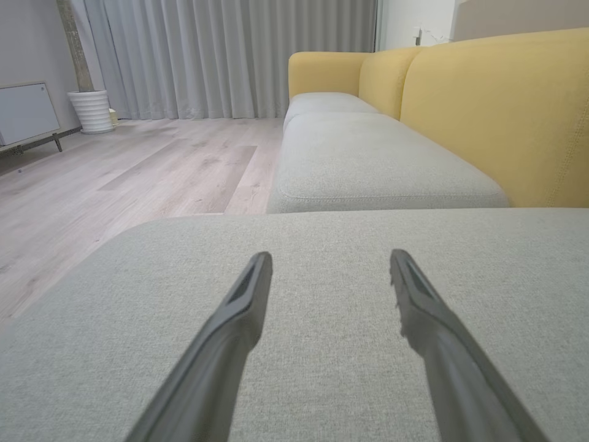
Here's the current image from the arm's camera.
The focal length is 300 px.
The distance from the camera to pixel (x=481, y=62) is 33 in.
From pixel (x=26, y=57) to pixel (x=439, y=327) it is 141 in.
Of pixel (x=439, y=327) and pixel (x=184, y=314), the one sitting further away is pixel (x=184, y=314).
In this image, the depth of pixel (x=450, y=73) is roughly 40 in.
